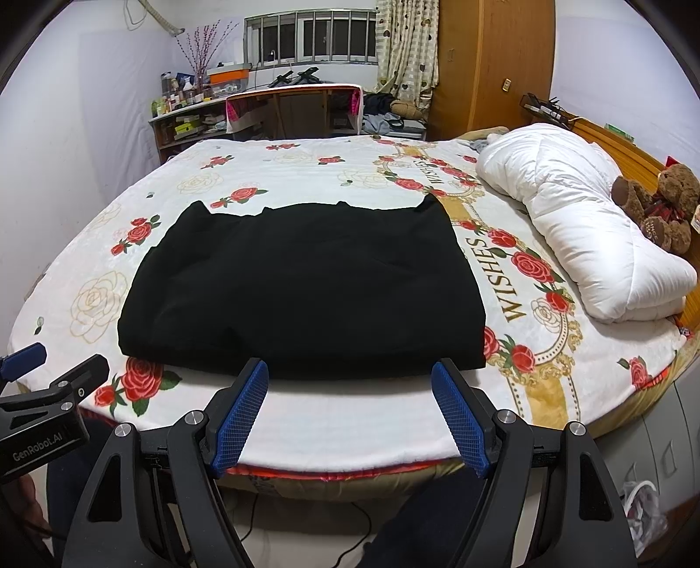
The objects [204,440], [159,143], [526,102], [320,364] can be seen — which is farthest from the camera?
[159,143]

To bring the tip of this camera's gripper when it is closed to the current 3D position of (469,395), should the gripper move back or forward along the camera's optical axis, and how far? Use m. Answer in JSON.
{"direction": "back", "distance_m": 0.044}

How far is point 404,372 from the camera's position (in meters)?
0.305

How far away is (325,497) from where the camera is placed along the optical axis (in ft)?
0.903

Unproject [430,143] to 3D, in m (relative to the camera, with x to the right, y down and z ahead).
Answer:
(0.443, -0.801, 1.235)

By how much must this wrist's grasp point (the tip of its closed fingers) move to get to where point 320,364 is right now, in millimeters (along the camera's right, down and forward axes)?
(-33, 46, 180)

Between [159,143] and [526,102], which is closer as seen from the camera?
[526,102]

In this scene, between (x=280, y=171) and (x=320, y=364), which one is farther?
(x=280, y=171)

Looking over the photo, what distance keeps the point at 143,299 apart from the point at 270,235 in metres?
0.245

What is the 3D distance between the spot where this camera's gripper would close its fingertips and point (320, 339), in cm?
20.0

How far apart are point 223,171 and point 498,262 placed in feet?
3.163

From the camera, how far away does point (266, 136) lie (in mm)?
1664

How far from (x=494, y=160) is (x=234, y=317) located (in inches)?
35.03

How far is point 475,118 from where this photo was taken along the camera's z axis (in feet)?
3.743

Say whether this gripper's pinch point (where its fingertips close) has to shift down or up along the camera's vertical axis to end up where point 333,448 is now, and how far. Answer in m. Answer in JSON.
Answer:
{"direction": "down", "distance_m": 0.137}

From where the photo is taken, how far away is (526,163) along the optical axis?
0.592 m

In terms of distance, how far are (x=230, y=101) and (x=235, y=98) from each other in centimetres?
3.3

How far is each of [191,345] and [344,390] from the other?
21.2 cm

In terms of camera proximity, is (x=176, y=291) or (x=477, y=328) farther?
(x=176, y=291)

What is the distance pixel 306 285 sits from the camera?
0.368m

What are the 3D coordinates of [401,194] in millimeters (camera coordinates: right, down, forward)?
(155, -288, 735)

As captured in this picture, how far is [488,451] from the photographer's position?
63mm

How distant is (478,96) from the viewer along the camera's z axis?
1.048 meters

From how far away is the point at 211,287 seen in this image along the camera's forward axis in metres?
0.389

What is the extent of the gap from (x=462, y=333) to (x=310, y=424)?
0.217m

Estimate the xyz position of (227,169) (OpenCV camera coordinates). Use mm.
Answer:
(-462, -476, 884)

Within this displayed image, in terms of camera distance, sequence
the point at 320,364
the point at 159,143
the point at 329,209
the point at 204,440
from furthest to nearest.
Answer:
1. the point at 159,143
2. the point at 329,209
3. the point at 320,364
4. the point at 204,440
